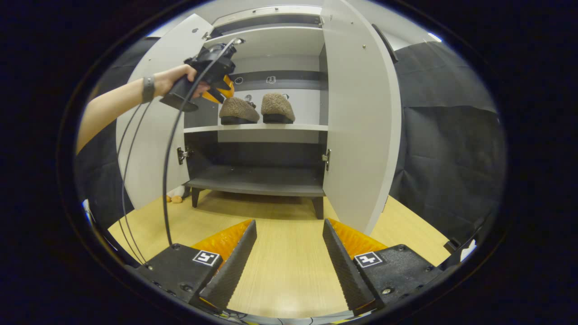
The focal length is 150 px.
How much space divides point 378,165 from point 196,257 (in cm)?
18.3

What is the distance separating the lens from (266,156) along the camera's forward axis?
0.648 metres

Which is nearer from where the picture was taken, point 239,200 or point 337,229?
point 337,229

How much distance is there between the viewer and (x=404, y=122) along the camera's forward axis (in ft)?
2.507

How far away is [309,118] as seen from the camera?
602mm

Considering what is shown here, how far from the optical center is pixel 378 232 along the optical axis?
0.344 meters

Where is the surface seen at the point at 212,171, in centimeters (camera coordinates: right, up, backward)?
(-30.9, -2.5, -51.4)

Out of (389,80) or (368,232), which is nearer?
(389,80)

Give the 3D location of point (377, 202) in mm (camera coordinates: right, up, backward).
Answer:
(93, -45, -130)

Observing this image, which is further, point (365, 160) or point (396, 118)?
point (365, 160)

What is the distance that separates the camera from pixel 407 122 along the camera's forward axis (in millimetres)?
747

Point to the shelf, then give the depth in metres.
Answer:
[254, 127], 0.344 metres

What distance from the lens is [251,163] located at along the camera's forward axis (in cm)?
65.7

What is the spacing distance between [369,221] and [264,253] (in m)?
0.266

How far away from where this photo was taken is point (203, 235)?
1.015 ft

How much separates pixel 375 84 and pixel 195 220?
0.577 m

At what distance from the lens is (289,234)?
1.180 ft

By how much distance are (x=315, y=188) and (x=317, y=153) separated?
0.273 meters
